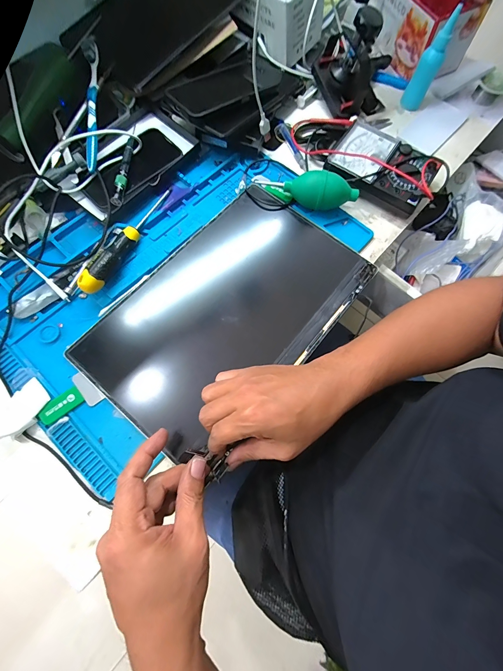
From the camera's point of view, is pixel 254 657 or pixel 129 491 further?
pixel 254 657

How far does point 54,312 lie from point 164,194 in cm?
22.6

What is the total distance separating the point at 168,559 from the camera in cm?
20.9

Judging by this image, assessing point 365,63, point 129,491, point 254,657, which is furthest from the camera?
point 254,657

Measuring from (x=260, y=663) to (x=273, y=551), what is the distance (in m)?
0.89

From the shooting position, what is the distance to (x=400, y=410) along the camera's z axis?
0.969 ft

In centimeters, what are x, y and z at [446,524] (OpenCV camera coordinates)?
(13.9, 13.5, 20.0)

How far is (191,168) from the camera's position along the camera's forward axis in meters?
0.44

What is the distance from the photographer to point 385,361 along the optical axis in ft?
0.90

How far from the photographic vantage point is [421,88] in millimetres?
504

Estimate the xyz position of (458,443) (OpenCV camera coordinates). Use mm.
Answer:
(166, 87, 224)

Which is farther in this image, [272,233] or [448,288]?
[272,233]

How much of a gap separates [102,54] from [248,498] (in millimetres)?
678

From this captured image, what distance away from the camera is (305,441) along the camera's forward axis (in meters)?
0.25

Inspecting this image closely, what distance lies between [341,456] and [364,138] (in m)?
0.46

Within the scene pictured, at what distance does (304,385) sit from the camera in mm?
260

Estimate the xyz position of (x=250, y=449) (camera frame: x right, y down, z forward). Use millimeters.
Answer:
(-1, 114, 280)

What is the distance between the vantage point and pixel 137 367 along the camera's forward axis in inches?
46.11

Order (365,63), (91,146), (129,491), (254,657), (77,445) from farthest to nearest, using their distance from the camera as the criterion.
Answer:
(254,657) > (365,63) > (91,146) > (77,445) > (129,491)

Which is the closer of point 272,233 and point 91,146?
point 91,146

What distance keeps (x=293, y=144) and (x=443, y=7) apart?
0.37 m

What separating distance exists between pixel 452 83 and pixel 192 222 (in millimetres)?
553

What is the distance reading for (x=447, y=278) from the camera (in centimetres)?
48.8
